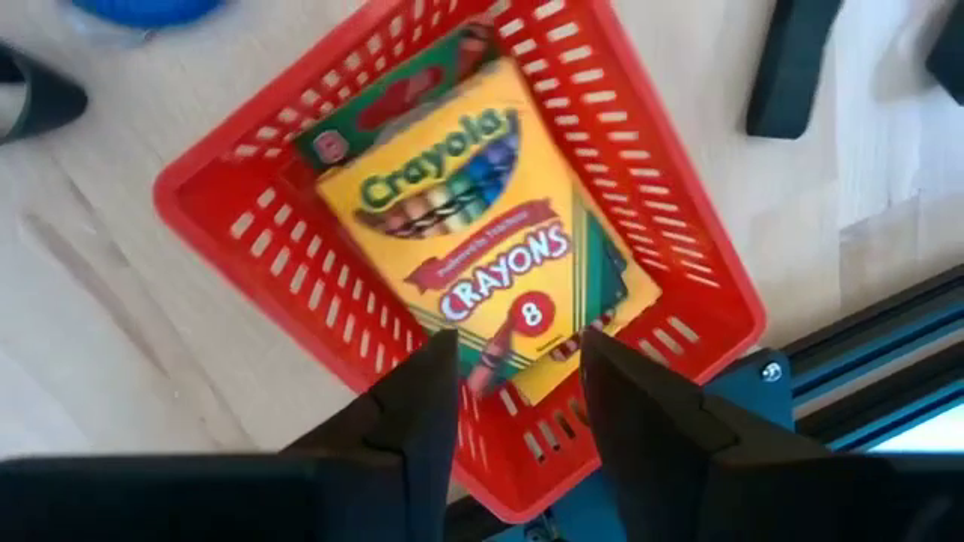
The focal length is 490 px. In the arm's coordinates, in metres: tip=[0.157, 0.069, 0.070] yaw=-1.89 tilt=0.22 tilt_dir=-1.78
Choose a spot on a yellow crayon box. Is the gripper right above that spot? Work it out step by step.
Yellow crayon box: pixel (481, 226)
Spot straight below the gripper: (470, 262)
Offset right in the image ~ 0.003 m
Offset up in the image ~ 0.013 m
Image right, in the arm's axes = (cos(yaw), sin(yaw)) = (cos(-1.89), sin(-1.89)) = (-0.314, -0.949)
Image up, in the arm's axes = (-sin(yaw), cos(yaw)) = (0.949, -0.314)
Move = offset right * image right + offset up * image up = 0.003 * (-0.314, -0.949) + 0.013 * (0.949, -0.314) = (0.011, -0.007) m
Target = tip + move = (0.157, 0.069) + (0.011, -0.007) = (0.168, 0.062) m
Distance to move = sqrt(0.011**2 + (-0.007)**2) = 0.013 m
Lined up (within 0.02 m)? 0.013 < 0.02, so yes
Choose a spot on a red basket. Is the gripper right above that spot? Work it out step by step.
Red basket: pixel (320, 300)
Spot straight below the gripper: (470, 262)
Offset right in the image ~ -0.048 m
Offset up in the image ~ 0.000 m
Image right, in the arm's axes = (cos(yaw), sin(yaw)) = (cos(-1.89), sin(-1.89)) = (-0.314, -0.949)
Image up, in the arm's axes = (-sin(yaw), cos(yaw)) = (0.949, -0.314)
Move = offset right * image right + offset up * image up = -0.048 * (-0.314, -0.949) + 0.000 * (0.949, -0.314) = (0.015, 0.046) m
Target = tip + move = (0.157, 0.069) + (0.015, 0.046) = (0.172, 0.115) m
Distance to move = sqrt(0.015**2 + 0.046**2) = 0.048 m
Lined up (within 0.02 m)? 0.048 >= 0.02, so no
